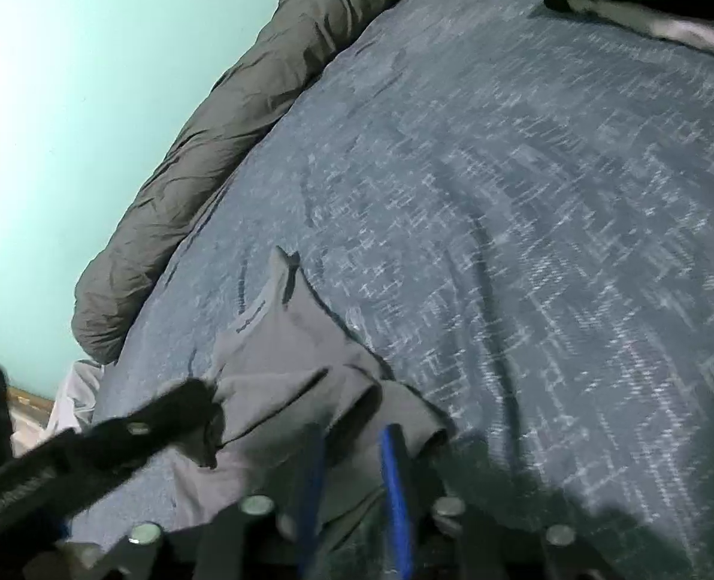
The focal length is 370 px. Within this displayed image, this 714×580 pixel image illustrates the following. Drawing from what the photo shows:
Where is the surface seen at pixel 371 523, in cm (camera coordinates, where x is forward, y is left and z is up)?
(13.7, -0.7, -10.1)

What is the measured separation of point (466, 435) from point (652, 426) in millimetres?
72

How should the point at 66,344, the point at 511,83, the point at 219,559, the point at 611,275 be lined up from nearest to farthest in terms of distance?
the point at 219,559
the point at 611,275
the point at 511,83
the point at 66,344

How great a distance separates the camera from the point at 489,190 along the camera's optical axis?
18.6 centimetres

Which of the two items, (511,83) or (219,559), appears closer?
(219,559)

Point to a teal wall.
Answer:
(23,81)

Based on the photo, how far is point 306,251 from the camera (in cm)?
31.1

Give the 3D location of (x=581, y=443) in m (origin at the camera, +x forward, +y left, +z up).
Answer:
(0.095, -0.073, -0.046)

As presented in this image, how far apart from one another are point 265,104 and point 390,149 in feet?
1.916

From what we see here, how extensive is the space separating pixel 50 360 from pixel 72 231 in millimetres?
801

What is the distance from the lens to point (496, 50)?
253 millimetres

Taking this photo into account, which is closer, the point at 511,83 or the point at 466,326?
the point at 466,326

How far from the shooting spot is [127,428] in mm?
121

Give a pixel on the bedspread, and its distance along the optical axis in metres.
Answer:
(561, 243), 0.139 metres

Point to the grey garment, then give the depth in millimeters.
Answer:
(292, 374), 231 millimeters

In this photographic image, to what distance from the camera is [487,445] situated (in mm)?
121

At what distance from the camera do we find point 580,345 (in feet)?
0.370

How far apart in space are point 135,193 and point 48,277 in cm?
58.3

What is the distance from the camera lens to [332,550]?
141 millimetres

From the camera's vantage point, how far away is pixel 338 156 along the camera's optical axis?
380 mm
